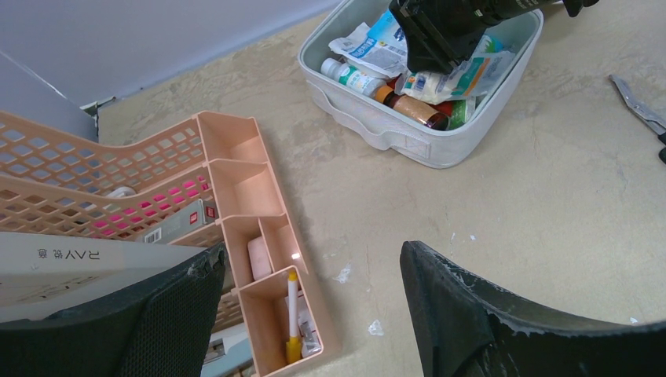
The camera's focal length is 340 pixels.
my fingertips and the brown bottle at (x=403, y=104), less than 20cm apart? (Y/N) N
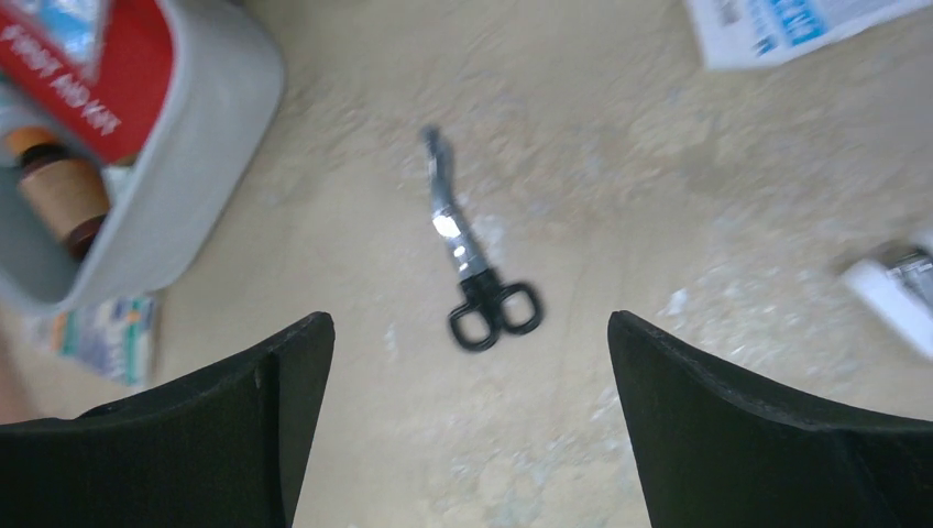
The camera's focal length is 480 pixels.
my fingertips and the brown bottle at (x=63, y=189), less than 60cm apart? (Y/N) Y
